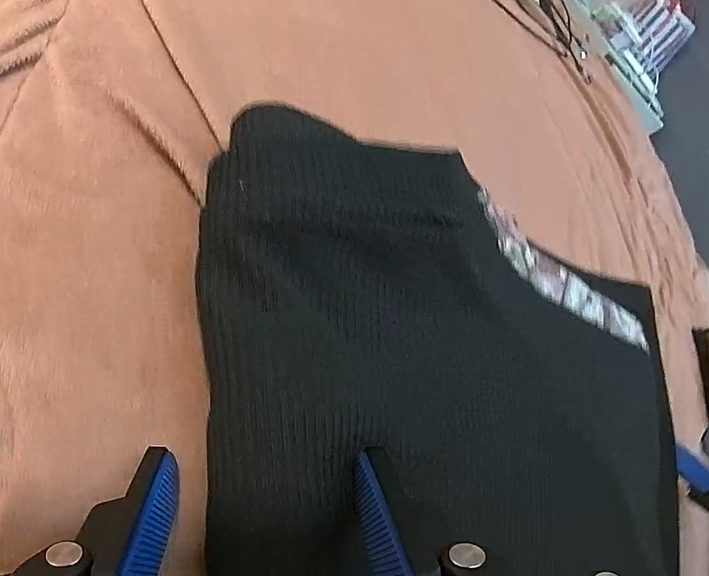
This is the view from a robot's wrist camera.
The photo places the spot at (x=329, y=99) at a depth of 20.8 centimeters.
Of the two, the spot at (x=544, y=414) and the spot at (x=63, y=207), the farther is the spot at (x=544, y=414).
For the spot at (x=214, y=22) versus the spot at (x=273, y=344), the deeper object is the spot at (x=214, y=22).
Along the camera's viewing axis, the spot at (x=670, y=260) is 48.5 centimeters out.
The segment joining the spot at (x=329, y=99) and the spot at (x=214, y=22) has a length of 6.1 centimeters.
From the look of it, the spot at (x=505, y=24) is 45.5 centimeters from the camera.
